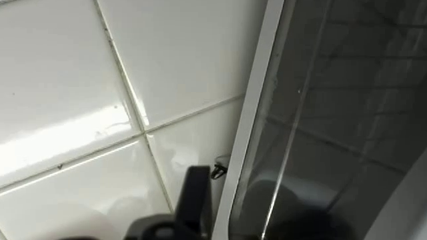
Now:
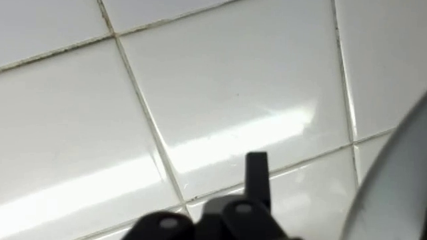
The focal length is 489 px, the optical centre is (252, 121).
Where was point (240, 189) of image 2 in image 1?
[36, 182]
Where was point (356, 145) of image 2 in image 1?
[149, 134]
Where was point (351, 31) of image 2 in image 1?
[121, 31]
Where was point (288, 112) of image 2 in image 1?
[74, 109]
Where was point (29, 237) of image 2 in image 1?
out of view
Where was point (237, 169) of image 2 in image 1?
[29, 163]
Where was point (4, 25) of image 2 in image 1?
out of view
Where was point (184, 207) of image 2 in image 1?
out of view
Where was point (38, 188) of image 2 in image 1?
out of view
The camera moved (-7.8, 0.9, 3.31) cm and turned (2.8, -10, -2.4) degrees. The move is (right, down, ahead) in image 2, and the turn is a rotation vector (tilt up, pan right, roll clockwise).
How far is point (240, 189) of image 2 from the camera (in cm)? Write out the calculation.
Same point in image 1: (36, 182)
Lens distortion: small
Without the rotation = (36, 182) rotated by (-2.8, 10, 2.4) degrees = (128, 195)
Shift in x = 128 - 240 = -112 px
Pixels from centre = 128 - 252 = -124 px
Depth = (focal length · move right - pixels from centre · move ahead) / shift = (489 · (-7.8) - (-124) · 3.31) / (-112) = (-3814.2 - (-410.44)) / (-112) = -3403.76 / (-112) = 30.4 cm
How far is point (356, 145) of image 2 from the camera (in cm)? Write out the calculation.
Same point in image 1: (149, 134)
Lens distortion: small
Without the rotation = (149, 134) rotated by (-2.8, 10, 2.4) degrees = (235, 155)
Shift in x = 235 - 356 = -121 px
Pixels from centre = 235 - 252 = -17 px
Depth = (focal length · move right - pixels from centre · move ahead) / shift = (489 · (-7.8) - (-17) · 3.31) / (-121) = (-3814.2 - (-56.27)) / (-121) = -3757.93 / (-121) = 31.1 cm
